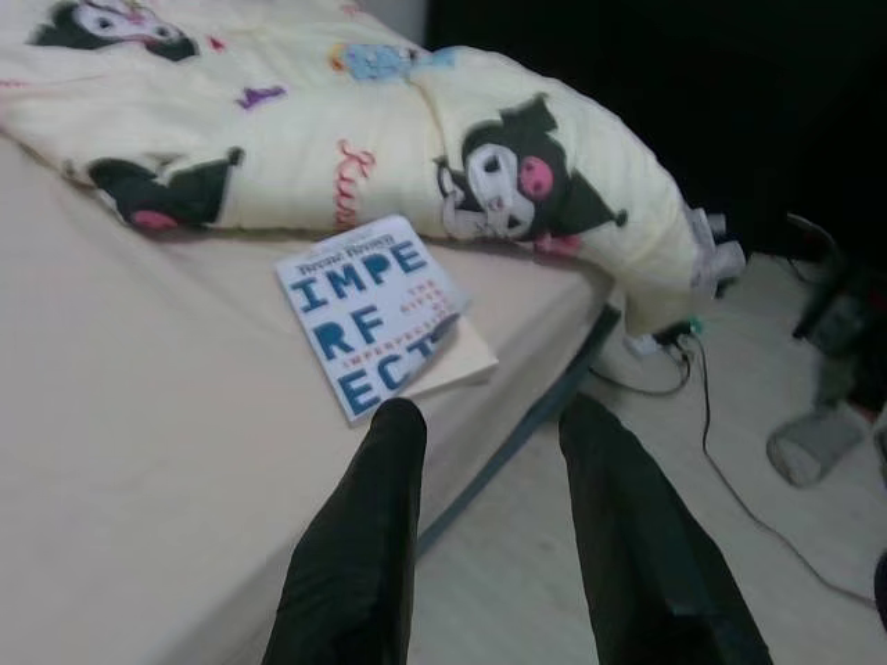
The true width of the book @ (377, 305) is 145 millimeters.
